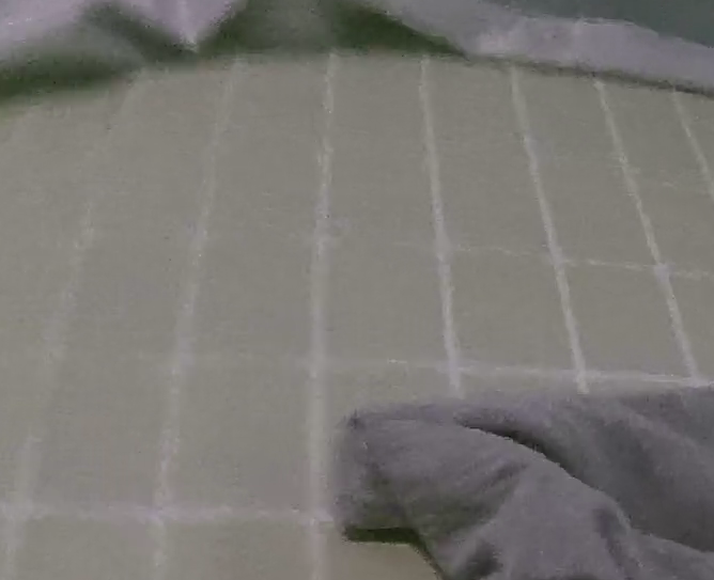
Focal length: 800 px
- Which is nearer in depth, the point at (x=215, y=11) or the green checked sheet at (x=61, y=379)?
- The green checked sheet at (x=61, y=379).
- Calculate the distance from the point at (x=310, y=342) to the green checked sheet at (x=61, y=379).
- 69 mm.
- I'm trying to figure out if the point at (x=320, y=528) or the point at (x=514, y=298) is closer to the camera. Which?
- The point at (x=320, y=528).
- Estimate the camera's range to the point at (x=701, y=71).
- 347 mm.
- What's the as-the-crow-flies distance from the point at (x=215, y=11) to the point at (x=701, y=71)?
- 222 mm.
- Find the distance between the point at (x=658, y=15) and the point at (x=476, y=206).
- 179 mm.
